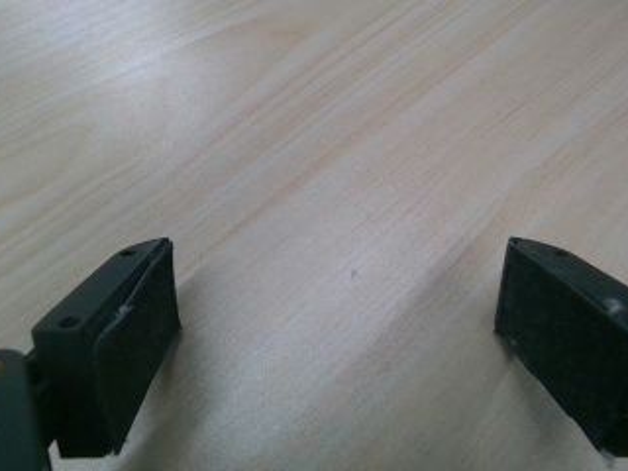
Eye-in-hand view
Measure how far the spot at pixel column 548, row 91 and the spot at pixel column 234, row 128 are from each other. (Unit: metres) Digits only. 0.110
Work out which of the spot at pixel column 234, row 128 and the spot at pixel column 446, row 346 is closer to the camera. spot at pixel column 446, row 346
The spot at pixel column 6, row 277 and the spot at pixel column 597, row 185: which is further from the camera? spot at pixel column 597, row 185
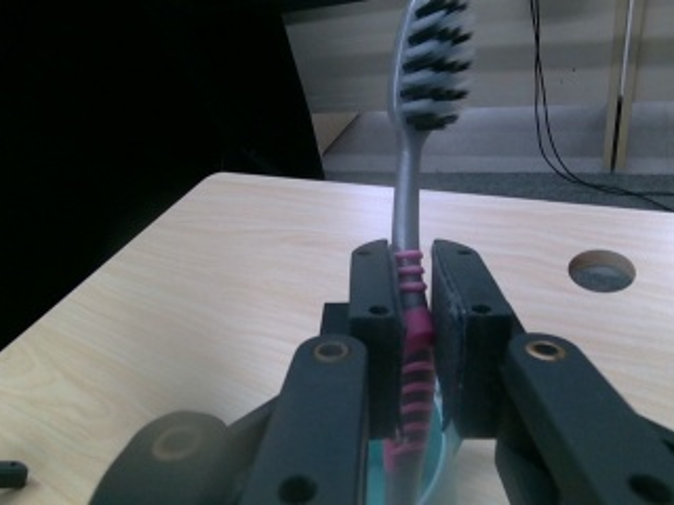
Measure how far the spot at pixel column 373, row 154 and the spot at pixel column 131, row 217 are from each other. (Unit: metres) Digits only. 1.152
Work out which of the spot at pixel column 609, row 238 and the spot at pixel column 203, row 306 is closer to the camera. spot at pixel column 609, row 238
The spot at pixel column 131, row 217 and the spot at pixel column 380, row 152: which is further from the camera? spot at pixel column 380, row 152
